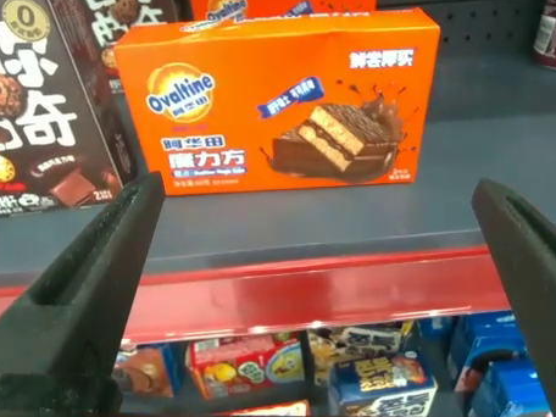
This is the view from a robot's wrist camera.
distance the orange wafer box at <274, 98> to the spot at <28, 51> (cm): 13.1
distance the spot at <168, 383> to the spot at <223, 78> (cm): 50.9
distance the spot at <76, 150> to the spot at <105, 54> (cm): 18.5
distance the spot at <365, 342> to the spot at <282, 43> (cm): 40.1
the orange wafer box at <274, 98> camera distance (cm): 22.9
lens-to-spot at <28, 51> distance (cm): 20.8
